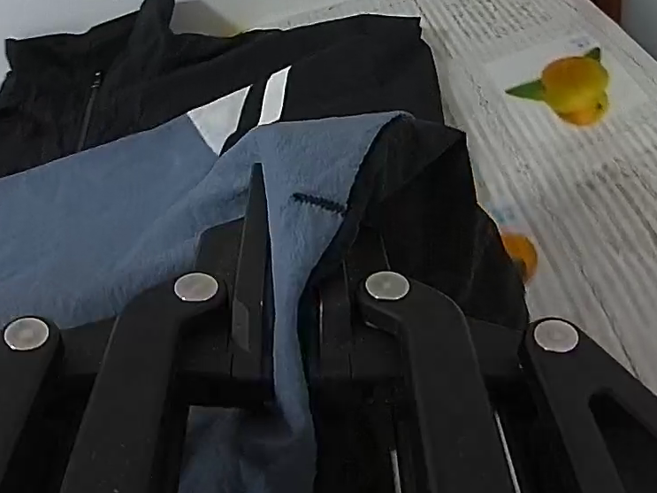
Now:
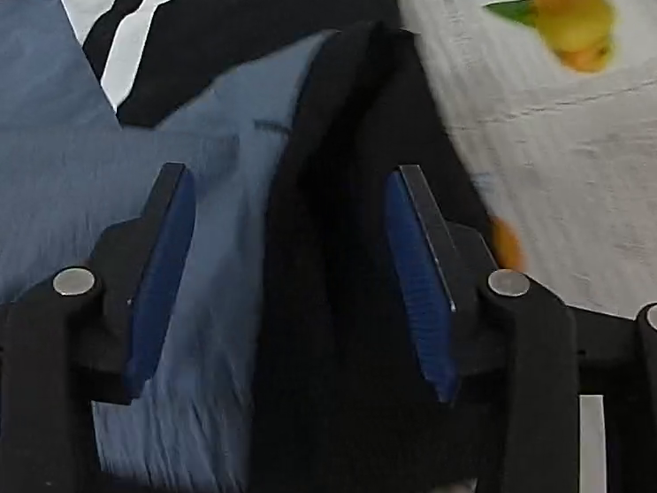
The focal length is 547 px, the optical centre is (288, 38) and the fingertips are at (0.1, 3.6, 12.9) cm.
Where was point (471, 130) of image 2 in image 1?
[499, 181]
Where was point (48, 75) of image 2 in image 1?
[196, 179]
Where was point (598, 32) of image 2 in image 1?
[594, 93]
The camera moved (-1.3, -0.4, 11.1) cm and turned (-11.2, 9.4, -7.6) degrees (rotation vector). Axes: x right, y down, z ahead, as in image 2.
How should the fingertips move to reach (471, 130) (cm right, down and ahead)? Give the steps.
Match in image 1: (499, 181)
Lens distortion: too large to triangulate
Estimated depth: about 23.2 cm
Right of the camera: about 8.2 cm
Down from the camera: about 4.1 cm
Offset = (right, down, depth) - fingertips = (8.2, 4.1, 23.2) - (0.1, 3.6, 12.9) = (8.1, 0.5, 10.3) cm
Between the fingers? no
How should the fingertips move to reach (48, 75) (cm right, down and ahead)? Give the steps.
Match in image 1: (196, 179)
Lens distortion: too large to triangulate
Estimated depth: about 24.6 cm
Right of the camera: about -11.6 cm
Down from the camera: about 1.8 cm
Offset = (right, down, depth) - fingertips = (-11.6, 1.8, 24.6) - (0.1, 3.6, 12.9) = (-11.7, -1.8, 11.7) cm
Between the fingers? no
